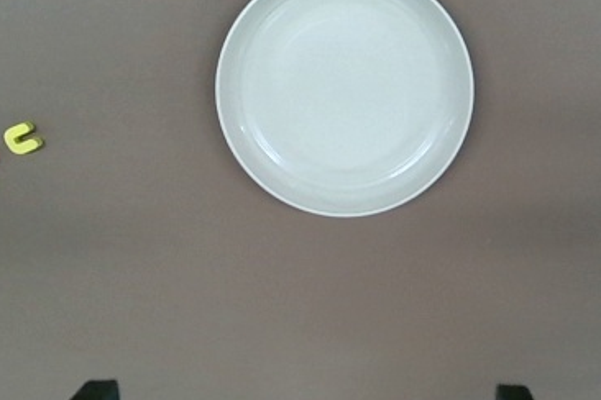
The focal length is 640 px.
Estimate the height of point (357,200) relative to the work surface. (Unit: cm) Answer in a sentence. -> Its height is 1.6 centimetres.
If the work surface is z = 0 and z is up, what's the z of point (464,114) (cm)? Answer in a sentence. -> Its height is 2.1 centimetres.
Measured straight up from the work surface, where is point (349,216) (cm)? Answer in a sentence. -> It's 2.2 centimetres up.
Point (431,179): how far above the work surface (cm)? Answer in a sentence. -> It's 2.2 centimetres up.
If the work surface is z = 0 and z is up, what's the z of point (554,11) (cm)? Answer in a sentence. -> It's 0.0 centimetres up.
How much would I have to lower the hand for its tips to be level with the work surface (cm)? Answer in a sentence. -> I'd estimate 37.0 centimetres.
